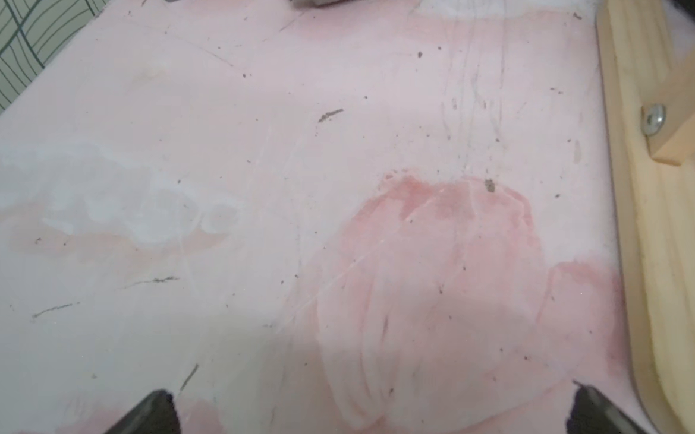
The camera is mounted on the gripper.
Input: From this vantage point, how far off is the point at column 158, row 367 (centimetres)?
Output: Around 14.6 cm
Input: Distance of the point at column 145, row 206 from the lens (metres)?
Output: Around 0.180 m
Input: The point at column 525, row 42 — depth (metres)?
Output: Around 0.201 m
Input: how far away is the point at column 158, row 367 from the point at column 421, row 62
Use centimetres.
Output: Around 17.1 cm
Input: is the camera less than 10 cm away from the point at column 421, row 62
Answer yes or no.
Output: No
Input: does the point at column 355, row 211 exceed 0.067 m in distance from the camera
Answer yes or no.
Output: Yes
